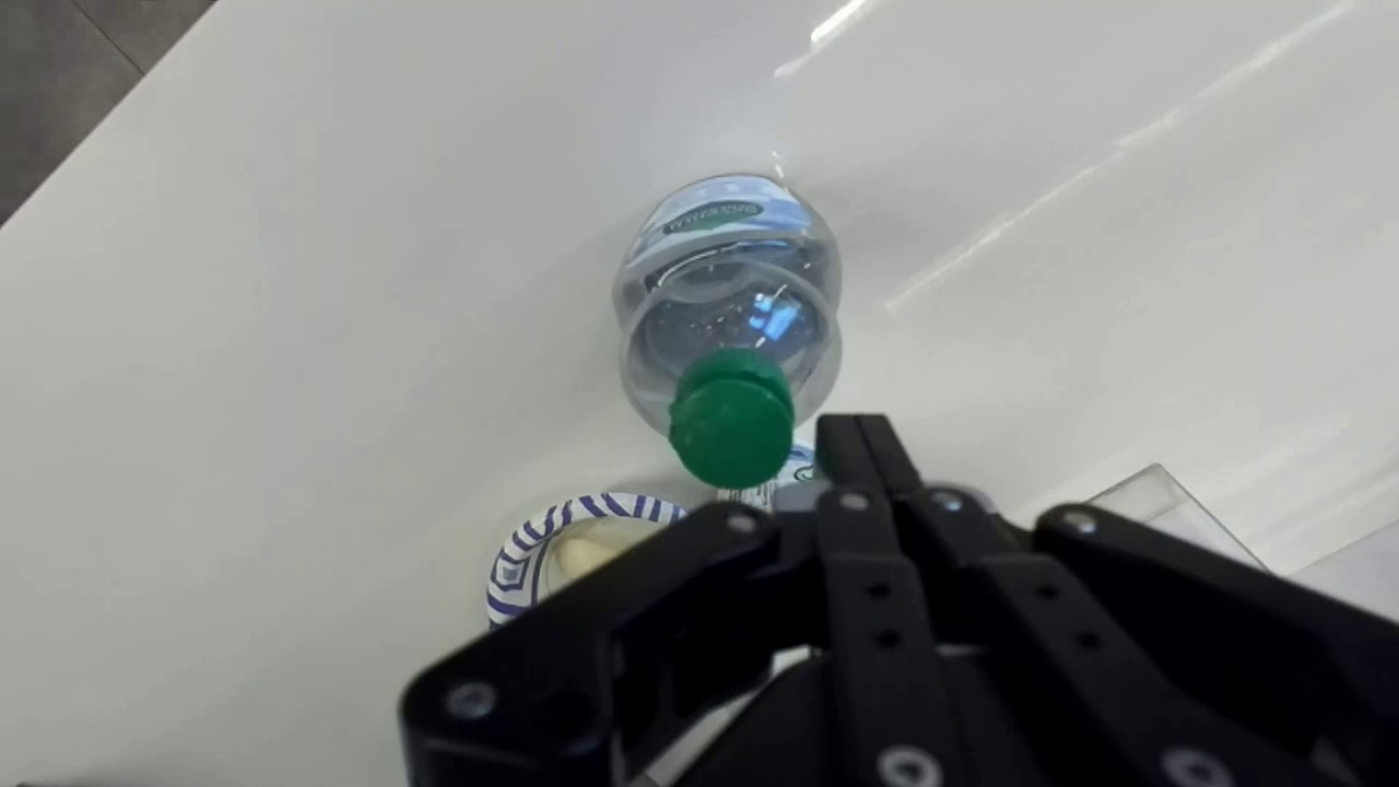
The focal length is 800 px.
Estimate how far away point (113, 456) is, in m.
0.439
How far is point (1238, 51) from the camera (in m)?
0.366
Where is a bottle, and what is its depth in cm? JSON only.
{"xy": [726, 291], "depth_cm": 22.4}
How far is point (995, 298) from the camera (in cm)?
41.2
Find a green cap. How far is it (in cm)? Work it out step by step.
Position in the image: (730, 408)
Edges: (670, 418), (794, 418)
Size in the image = 794 - 670 = 124 px
Real size ≈ 2.8 cm
Depth = focal length × real size / size in the image = 800 × 2.8 / 124 = 18.1 cm
